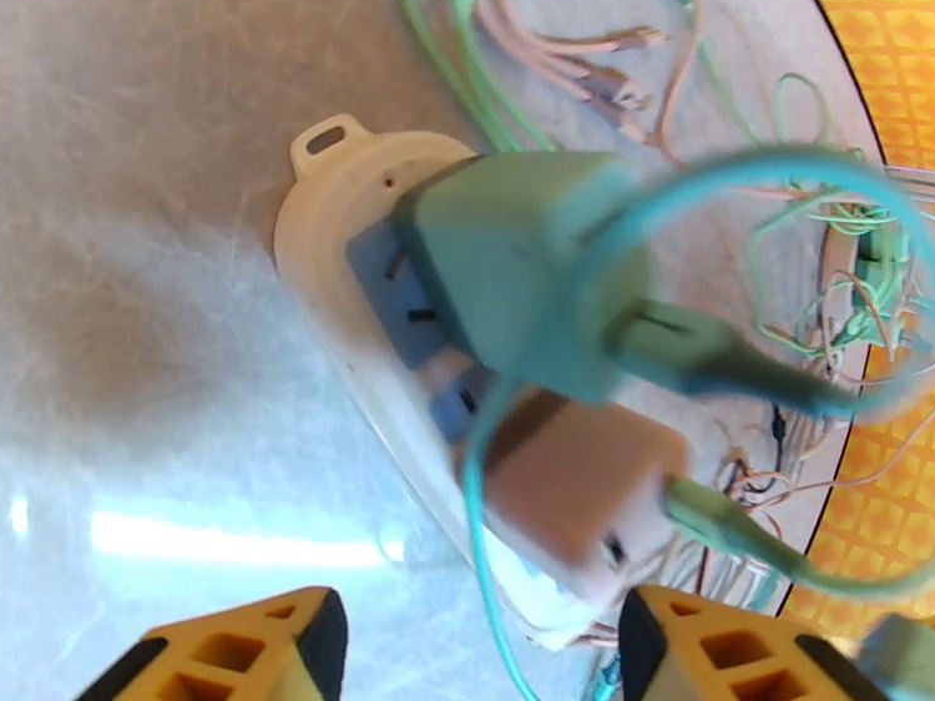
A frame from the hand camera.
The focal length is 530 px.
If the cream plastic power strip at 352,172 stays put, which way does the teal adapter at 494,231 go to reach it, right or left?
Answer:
left
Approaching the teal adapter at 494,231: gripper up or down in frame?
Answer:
up
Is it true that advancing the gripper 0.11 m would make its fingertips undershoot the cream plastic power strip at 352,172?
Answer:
No
